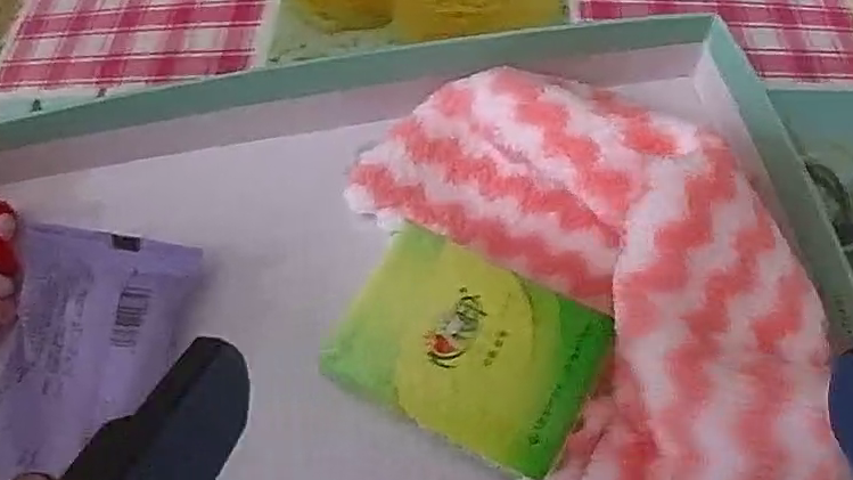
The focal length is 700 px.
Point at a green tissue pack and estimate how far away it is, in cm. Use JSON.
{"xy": [476, 350], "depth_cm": 16.4}
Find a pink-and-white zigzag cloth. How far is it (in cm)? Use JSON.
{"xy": [670, 304], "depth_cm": 14.7}
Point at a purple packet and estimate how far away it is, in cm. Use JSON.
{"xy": [78, 339], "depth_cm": 16.5}
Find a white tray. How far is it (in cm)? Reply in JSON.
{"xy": [317, 99], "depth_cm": 21.6}
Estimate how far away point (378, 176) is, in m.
0.211
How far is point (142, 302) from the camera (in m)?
0.172
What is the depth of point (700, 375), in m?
0.139
